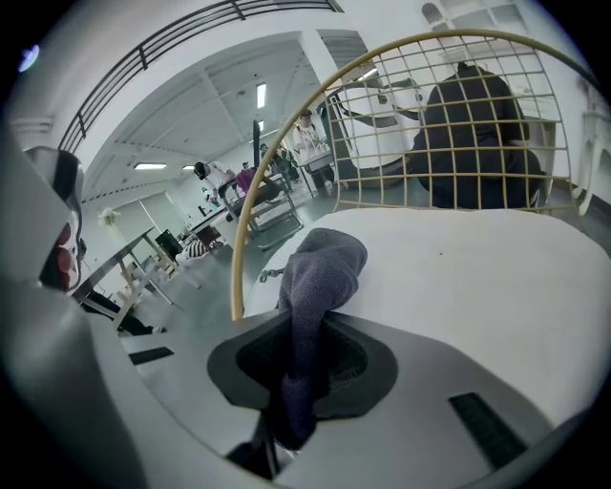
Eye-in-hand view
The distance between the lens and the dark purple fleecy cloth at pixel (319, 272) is 0.09 m.
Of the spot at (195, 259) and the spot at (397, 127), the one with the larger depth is the spot at (195, 259).
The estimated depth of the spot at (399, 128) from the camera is 1.09 m.
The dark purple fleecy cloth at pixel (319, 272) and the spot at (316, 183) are 2.23 m apart.
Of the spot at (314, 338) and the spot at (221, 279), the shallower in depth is the spot at (314, 338).
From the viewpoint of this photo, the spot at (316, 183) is 2.14 m away.
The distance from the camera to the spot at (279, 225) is 1.61 m.
